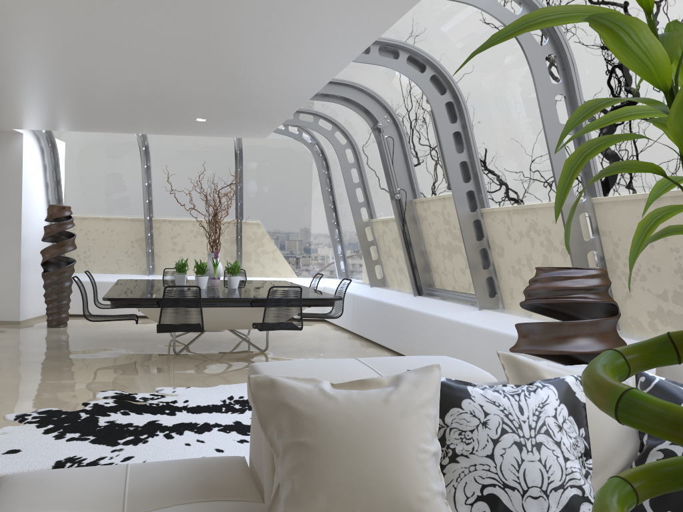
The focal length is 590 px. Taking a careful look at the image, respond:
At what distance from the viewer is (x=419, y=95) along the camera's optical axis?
636cm

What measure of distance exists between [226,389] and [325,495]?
154 inches

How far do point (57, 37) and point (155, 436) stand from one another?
3.15m

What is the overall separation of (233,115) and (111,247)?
440cm

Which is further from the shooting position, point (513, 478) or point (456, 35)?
point (456, 35)

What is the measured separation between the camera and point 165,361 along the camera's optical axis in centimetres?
652

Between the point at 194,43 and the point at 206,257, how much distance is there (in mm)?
6197

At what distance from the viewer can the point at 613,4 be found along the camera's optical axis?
376 centimetres

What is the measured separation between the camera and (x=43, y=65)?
5.38 meters

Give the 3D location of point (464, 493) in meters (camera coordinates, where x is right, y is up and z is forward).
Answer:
(0.35, -0.68, 1.69)

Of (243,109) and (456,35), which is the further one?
(243,109)

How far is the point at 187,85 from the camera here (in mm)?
5957

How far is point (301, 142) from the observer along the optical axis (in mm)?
9545

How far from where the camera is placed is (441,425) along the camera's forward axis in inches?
71.7

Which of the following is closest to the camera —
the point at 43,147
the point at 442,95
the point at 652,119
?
the point at 652,119

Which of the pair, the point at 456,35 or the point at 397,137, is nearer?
the point at 456,35

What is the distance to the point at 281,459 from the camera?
5.52 feet

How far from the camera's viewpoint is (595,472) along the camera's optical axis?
1.91 meters

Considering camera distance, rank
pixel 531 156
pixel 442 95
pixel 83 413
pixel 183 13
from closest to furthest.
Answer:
pixel 183 13, pixel 83 413, pixel 531 156, pixel 442 95

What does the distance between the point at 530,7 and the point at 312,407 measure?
12.0ft

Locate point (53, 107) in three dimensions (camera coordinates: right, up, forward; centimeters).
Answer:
(-346, 179, 709)

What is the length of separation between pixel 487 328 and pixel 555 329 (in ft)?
6.28

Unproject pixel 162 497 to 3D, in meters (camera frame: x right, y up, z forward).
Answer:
(-0.60, -0.80, 1.97)
